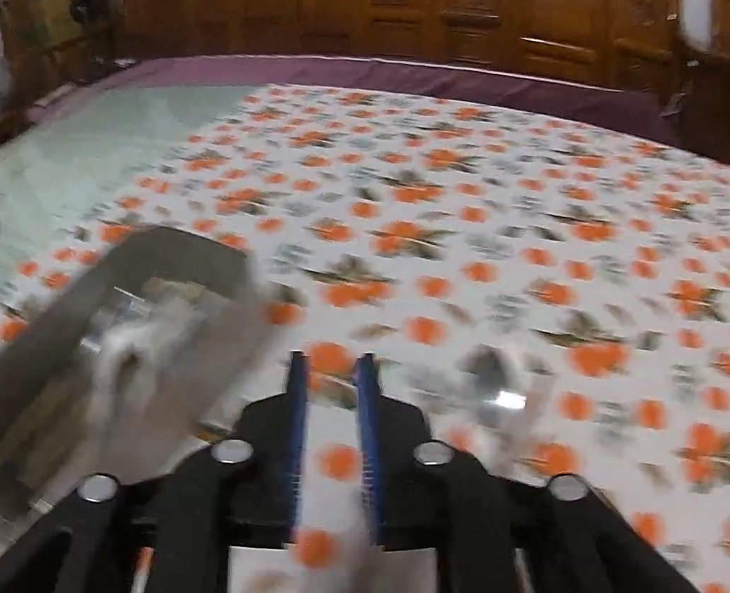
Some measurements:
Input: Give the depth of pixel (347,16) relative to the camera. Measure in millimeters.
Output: 1117 mm
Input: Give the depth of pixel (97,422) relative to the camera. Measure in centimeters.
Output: 22.9 cm
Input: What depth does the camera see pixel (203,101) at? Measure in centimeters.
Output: 62.9 cm
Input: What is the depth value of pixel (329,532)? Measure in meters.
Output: 0.190 m
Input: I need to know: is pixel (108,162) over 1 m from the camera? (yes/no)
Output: no
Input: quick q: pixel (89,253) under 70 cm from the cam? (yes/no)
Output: yes
